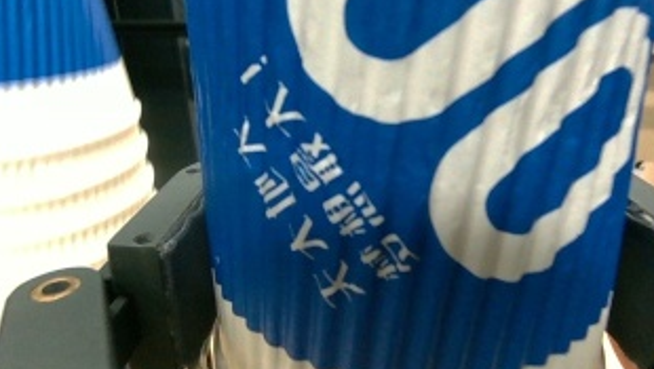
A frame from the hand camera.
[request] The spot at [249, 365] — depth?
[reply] approximately 6.9 centimeters
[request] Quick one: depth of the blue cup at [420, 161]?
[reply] approximately 4.8 centimeters
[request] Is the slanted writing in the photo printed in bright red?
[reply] No, the slanted writing is pale, appearing white or silver.
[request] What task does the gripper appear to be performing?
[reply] Grasping a paper cup
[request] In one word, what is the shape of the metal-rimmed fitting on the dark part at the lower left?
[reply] Round
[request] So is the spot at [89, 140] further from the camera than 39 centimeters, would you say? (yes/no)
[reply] no
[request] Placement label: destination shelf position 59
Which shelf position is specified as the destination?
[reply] Shelf position 59
